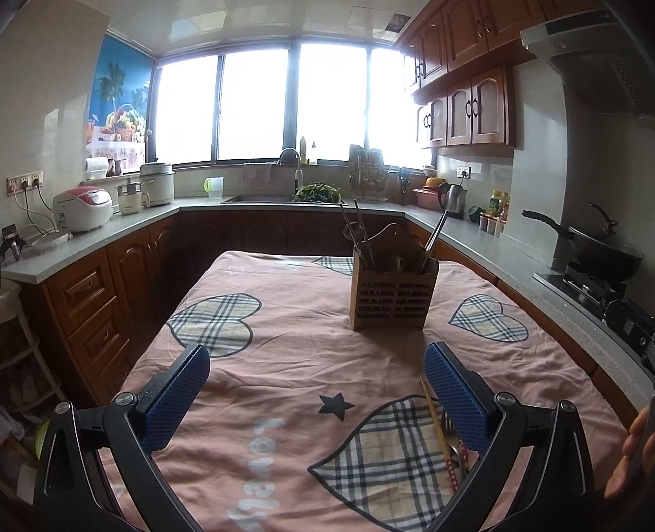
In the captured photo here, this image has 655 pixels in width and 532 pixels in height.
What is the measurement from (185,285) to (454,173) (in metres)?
2.203

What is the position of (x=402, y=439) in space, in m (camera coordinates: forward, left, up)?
(0.247, -0.091, -0.202)

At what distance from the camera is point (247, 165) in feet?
6.216

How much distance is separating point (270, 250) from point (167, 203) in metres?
0.831

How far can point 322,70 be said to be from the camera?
6.044 feet

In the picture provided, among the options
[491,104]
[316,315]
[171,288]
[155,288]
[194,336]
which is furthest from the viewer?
[171,288]

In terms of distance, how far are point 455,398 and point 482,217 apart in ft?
4.728

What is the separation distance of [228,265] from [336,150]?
175.0cm

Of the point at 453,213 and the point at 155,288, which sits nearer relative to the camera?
the point at 155,288

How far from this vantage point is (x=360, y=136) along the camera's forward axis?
81.53 inches

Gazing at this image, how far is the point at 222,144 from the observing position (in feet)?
6.609

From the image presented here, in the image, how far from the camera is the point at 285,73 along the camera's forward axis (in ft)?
5.987

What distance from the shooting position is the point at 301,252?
1.607m

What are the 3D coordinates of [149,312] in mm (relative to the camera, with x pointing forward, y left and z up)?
(1149, 951, -249)

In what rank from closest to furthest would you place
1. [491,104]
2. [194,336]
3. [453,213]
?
[194,336], [491,104], [453,213]

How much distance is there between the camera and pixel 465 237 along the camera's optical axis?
3.397ft

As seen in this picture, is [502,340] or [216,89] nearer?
[502,340]

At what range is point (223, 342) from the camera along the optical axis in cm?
39.1

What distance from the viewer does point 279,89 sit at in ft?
6.167

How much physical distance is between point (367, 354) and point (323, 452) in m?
0.190

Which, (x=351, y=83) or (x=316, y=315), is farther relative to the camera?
(x=351, y=83)

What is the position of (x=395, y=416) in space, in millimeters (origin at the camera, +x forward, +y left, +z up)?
(281, -87, -188)

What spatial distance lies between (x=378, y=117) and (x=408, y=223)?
1.187 meters
